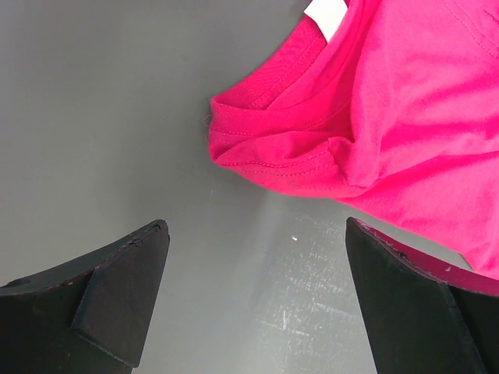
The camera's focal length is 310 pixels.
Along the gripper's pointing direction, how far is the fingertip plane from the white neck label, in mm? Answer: 137 millimeters
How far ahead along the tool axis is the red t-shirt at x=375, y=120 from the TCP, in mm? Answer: 73 millimeters
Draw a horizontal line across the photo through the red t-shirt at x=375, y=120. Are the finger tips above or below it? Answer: below
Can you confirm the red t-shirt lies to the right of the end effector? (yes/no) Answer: yes
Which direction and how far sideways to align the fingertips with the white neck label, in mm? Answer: 48 millimeters to the right
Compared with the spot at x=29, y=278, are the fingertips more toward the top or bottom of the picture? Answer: top
